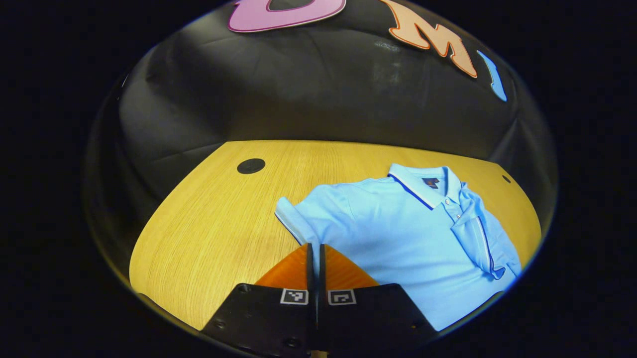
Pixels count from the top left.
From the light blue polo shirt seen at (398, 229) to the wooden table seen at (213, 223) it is 24.3 cm.
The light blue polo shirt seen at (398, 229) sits 17.7 cm from the camera.
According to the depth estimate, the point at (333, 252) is 12.7 cm from the camera.
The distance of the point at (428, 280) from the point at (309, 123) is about 37.0 cm.
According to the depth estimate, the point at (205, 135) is 31.1 cm from the camera.
